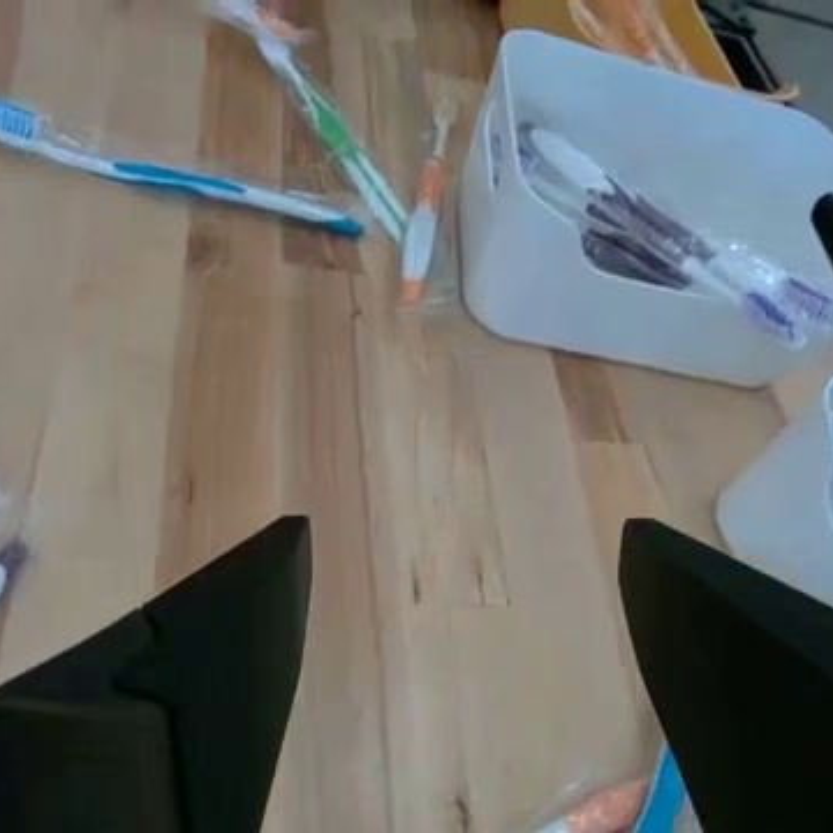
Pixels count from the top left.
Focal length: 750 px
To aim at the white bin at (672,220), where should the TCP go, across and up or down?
The move is 124 mm to the right and 18 mm up.
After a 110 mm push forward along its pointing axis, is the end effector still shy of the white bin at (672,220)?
Yes.
